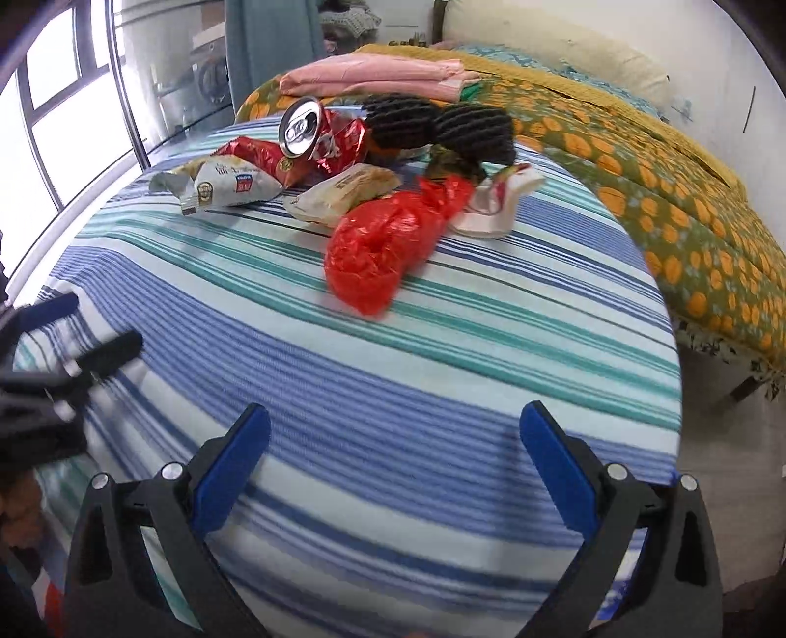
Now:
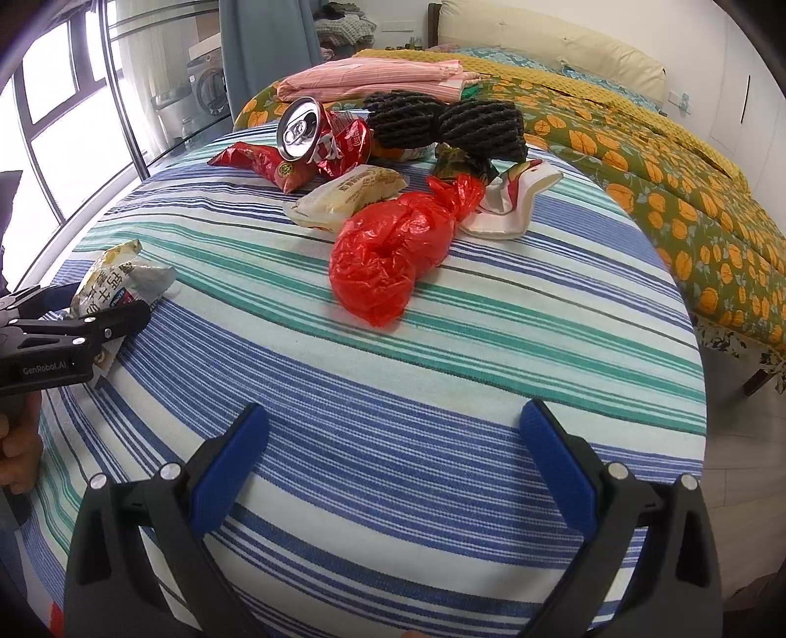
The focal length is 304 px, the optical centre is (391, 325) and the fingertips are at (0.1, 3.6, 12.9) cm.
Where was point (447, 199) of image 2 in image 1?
[435, 199]
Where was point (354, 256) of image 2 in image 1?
[347, 250]
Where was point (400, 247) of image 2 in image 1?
[389, 243]
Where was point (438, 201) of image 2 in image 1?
[427, 201]
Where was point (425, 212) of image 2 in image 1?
[414, 211]
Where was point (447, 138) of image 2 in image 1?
[441, 140]
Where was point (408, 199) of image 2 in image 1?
[399, 199]
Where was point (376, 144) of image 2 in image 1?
[373, 143]
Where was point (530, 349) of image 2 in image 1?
[509, 340]
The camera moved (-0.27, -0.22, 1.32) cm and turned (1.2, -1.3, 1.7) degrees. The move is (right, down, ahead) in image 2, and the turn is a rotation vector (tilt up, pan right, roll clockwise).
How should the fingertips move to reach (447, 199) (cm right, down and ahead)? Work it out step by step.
Same point in image 1: (435, 199)
Lens distortion: small
With the camera's turn undone = (435, 199) rotated by (-1.2, 1.3, -1.7) degrees = (438, 205)
Disparity in x = 438 − 447 = -9 px, too small to triangulate
Estimated depth ≈ 16.0 cm
Right of the camera ≈ 3.1 cm
Down from the camera ≈ -7.2 cm
Offset = (right, down, depth) − fingertips = (3.1, -7.2, 16.0) − (0.1, 3.6, 12.9) = (3.0, -10.8, 3.1) cm
If I closed now, would that point be between the fingertips? no
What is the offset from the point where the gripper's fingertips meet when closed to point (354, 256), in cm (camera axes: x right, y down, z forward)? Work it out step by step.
Same point in image 1: (347, 250)
Lens distortion: small
With the camera's turn undone = (347, 250) rotated by (-1.2, 1.3, -1.7) degrees = (352, 258)
Disparity in x = 352 − 354 = -2 px, too small to triangulate
Estimated depth ≈ 12.9 cm
Right of the camera = (x − centre x) × depth / focal length = (354 − 391) × 12.9 / 304 = -1.6 cm
Down from the camera = (y − centre y) × depth / focal length = (256 − 325) × 12.9 / 304 = -2.9 cm
Offset = (right, down, depth) − fingertips = (-1.6, -2.9, 12.9) − (0.1, 3.6, 12.9) = (-1.7, -6.5, 0.0) cm
If I closed now, would that point be between the fingertips? no
